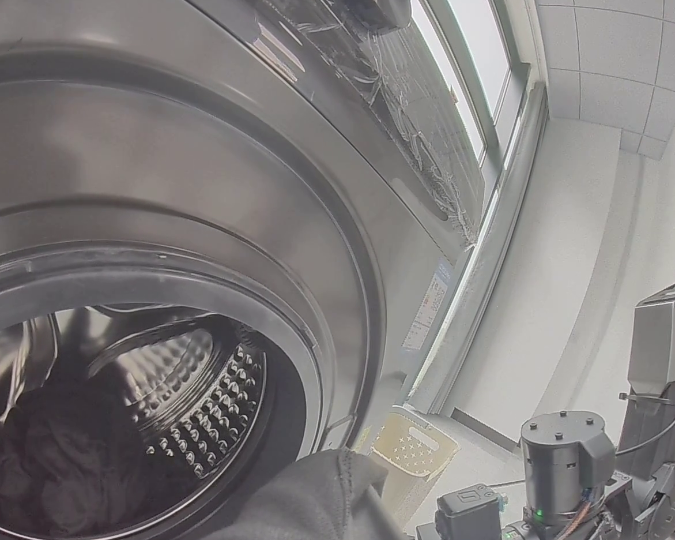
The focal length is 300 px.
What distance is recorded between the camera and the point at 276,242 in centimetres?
16.0

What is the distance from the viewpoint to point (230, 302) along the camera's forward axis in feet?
0.470

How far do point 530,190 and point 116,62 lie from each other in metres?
2.618

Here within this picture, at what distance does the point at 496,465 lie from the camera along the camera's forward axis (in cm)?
150.9

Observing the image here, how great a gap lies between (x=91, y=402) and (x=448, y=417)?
7.789ft

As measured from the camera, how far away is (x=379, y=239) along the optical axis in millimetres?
214

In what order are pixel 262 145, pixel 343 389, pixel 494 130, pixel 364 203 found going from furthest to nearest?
pixel 494 130 → pixel 343 389 → pixel 364 203 → pixel 262 145

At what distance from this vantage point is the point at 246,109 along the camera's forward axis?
0.118m

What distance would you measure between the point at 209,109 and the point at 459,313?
2.068 metres

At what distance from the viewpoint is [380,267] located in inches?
8.97

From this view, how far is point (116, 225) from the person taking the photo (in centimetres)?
9.9

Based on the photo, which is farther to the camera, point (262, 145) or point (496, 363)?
point (496, 363)

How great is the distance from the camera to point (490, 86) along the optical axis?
1.729m

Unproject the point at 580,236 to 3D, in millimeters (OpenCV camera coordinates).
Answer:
(1787, -294, 1872)

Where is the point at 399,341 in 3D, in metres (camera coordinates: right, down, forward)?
(0.064, 0.073, 0.299)

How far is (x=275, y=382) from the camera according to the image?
261 mm

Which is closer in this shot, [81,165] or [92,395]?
[81,165]

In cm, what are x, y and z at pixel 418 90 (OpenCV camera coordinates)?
(5.6, -12.4, 19.0)

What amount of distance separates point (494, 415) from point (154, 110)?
2.516 m

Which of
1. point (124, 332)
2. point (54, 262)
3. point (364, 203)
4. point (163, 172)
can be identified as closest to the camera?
point (54, 262)

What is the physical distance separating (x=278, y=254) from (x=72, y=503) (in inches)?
12.82

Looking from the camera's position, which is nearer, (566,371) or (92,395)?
(92,395)

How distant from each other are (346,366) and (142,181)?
0.686 feet
